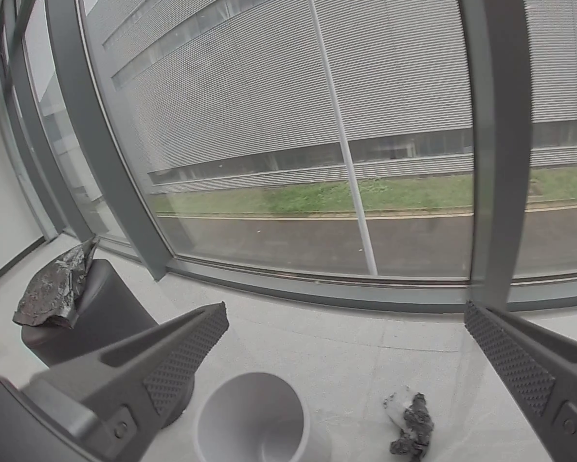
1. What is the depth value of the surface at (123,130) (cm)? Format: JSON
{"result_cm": 100.2}
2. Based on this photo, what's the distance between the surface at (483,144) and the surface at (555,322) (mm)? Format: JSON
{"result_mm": 574}
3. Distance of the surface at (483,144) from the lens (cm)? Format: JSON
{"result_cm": 35.7}
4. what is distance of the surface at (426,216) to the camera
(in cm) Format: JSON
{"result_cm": 59.1}
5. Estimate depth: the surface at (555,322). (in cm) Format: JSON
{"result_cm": 44.9}
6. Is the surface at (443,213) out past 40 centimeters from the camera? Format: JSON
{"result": true}
